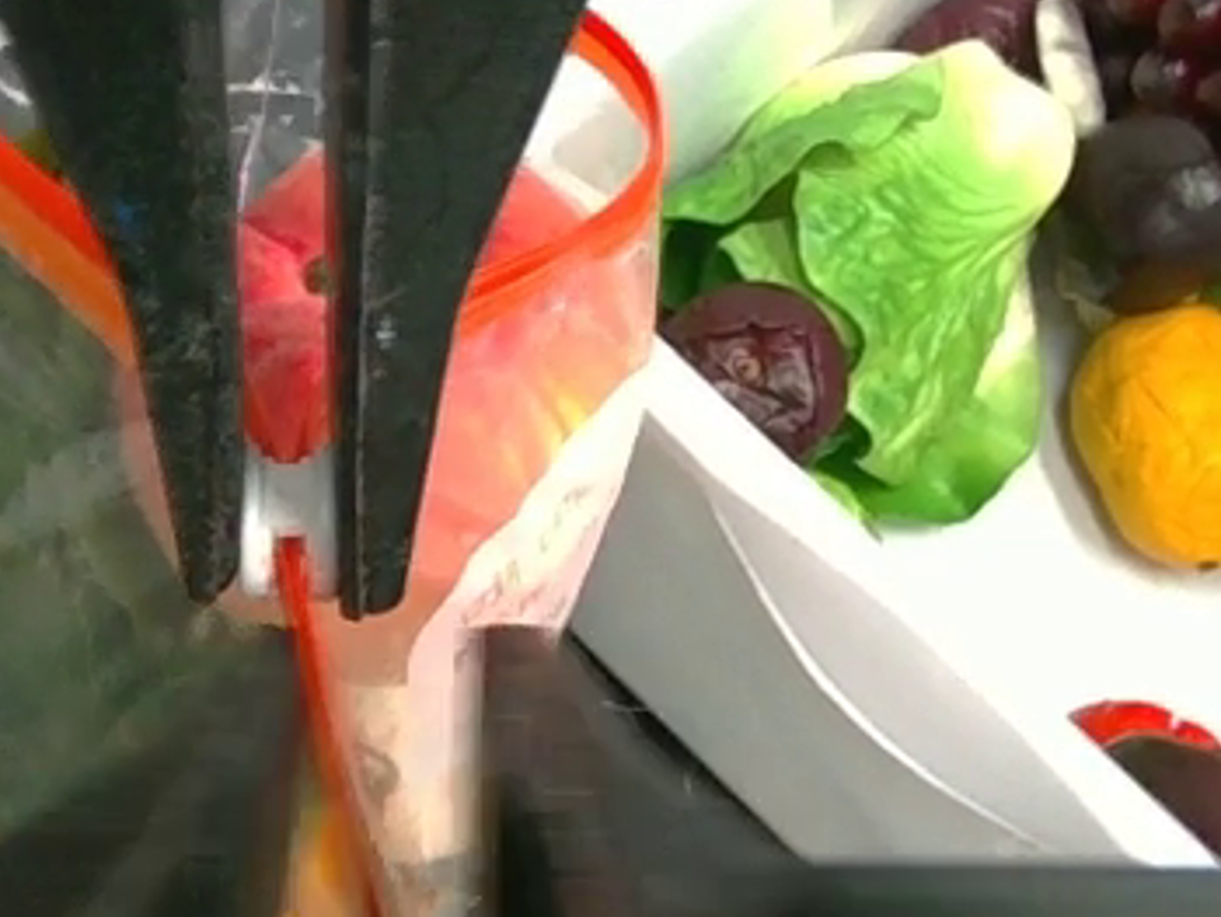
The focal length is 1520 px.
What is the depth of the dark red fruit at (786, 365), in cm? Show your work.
Physical span ≈ 4.7 cm
Edges: (710, 289), (841, 420)
Span in pixels = √((841 - 710)² + (420 - 289)²) = 185 px
Distance = focal length · physical span / span in pixels = 1520 · 4.7 / 185 = 38.6 cm
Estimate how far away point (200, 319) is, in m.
0.120
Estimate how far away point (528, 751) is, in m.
0.106
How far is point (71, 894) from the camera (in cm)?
7.9
